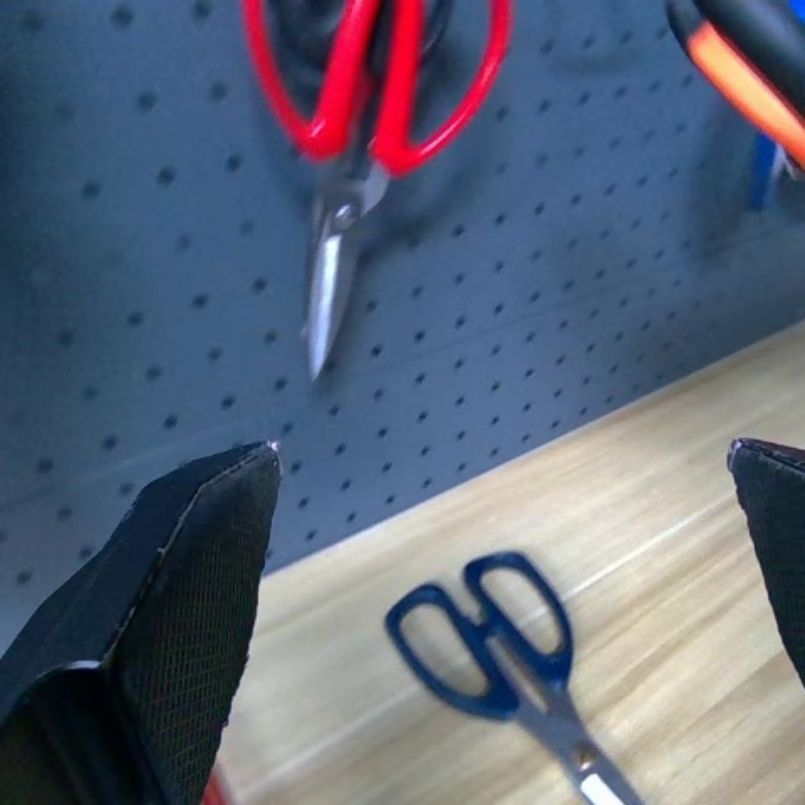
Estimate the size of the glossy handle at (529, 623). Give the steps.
Physical size ~ 7.3 cm
Edges: (478, 560), (570, 674)
Size in pixels = sqrt((570 - 478)**2 + (674 - 560)**2) = 146 px
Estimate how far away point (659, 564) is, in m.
0.346
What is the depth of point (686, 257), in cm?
40.8
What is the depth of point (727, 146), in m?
0.376
